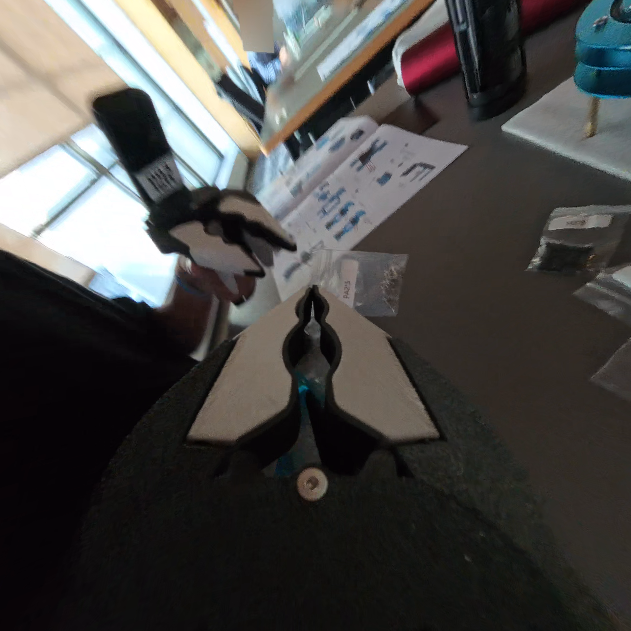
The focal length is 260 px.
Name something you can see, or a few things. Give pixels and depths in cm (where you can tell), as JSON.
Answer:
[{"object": "clear plastic bag", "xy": [368, 280]}, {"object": "printed sheet", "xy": [358, 191], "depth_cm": 39.2}, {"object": "black cylinder", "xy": [491, 51], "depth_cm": 25.8}]

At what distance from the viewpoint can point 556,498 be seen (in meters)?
0.13

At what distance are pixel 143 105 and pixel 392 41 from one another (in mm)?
965

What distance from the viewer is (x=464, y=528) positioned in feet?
0.15

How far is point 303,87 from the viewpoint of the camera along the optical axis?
1048mm

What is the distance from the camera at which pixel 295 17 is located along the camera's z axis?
14.263 feet

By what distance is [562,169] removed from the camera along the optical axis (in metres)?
0.22

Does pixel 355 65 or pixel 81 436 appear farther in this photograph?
pixel 355 65

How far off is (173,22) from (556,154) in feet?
18.85

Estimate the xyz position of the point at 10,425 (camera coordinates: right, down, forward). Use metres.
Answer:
(-0.253, 0.091, 0.219)

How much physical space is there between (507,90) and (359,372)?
373 millimetres

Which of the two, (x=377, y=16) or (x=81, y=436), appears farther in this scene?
(x=377, y=16)

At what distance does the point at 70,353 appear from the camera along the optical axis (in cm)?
28.0

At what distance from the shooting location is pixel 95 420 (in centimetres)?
26.8

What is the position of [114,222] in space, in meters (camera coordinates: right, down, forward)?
(-1.674, -0.775, 2.201)

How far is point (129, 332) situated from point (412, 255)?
1.210ft

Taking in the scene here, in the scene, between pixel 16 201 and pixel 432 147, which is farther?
pixel 16 201

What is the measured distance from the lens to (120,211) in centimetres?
229.8
